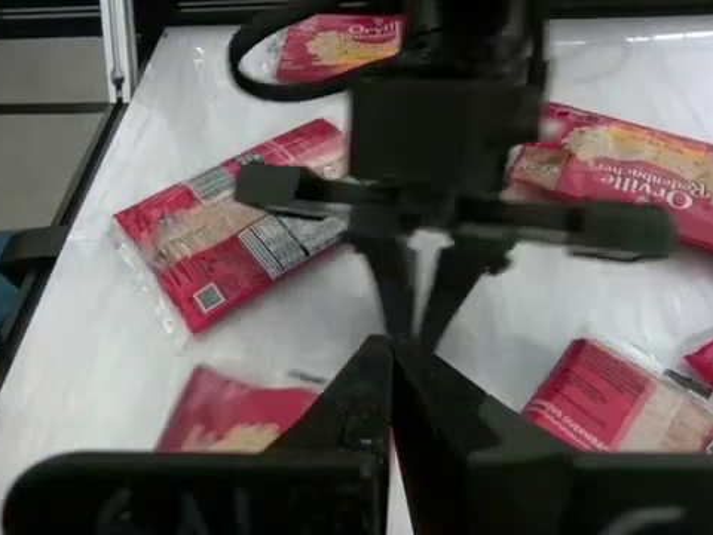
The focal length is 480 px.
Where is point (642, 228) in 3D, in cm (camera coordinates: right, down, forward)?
(10.2, -1.4, 17.6)

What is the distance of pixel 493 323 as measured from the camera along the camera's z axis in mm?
261

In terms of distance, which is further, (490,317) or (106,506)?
(490,317)

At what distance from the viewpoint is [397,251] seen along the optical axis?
0.668ft

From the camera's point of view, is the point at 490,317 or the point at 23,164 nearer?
the point at 490,317

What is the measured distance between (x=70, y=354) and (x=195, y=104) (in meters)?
0.221

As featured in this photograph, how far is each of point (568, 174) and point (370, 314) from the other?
0.158 meters

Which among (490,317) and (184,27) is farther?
(184,27)

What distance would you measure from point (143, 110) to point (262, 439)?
11.36 inches

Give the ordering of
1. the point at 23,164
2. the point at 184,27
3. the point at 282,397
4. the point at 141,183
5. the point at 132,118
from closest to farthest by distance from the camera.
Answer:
the point at 282,397, the point at 141,183, the point at 132,118, the point at 184,27, the point at 23,164

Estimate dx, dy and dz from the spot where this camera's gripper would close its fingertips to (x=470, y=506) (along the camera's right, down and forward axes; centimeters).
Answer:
(0.7, 0.9, -5.2)

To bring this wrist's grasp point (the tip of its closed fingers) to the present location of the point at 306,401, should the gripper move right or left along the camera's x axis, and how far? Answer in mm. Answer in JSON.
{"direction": "left", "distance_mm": 29}

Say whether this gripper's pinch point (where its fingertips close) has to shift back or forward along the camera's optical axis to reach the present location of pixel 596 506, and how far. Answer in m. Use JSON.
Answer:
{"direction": "back", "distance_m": 0.073}

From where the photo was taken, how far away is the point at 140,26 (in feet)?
1.419

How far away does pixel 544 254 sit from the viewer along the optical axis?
0.287 meters

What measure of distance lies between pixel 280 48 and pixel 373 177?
0.313 metres

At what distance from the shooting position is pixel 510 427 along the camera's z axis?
2.52 inches

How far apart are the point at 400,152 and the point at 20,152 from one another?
1786 mm

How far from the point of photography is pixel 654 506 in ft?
0.119

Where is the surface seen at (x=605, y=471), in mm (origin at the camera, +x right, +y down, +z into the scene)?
(18, 15, 35)

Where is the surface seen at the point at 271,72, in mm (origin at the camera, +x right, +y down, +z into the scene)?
(-72, -164, 403)

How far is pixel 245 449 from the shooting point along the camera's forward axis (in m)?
0.206

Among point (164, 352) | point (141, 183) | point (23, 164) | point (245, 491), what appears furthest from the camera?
point (23, 164)

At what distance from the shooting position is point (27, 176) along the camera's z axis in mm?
1439

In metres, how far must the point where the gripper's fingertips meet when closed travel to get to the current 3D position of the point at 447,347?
0.151

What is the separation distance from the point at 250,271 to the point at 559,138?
22.7 centimetres

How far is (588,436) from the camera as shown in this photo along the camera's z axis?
0.212 m
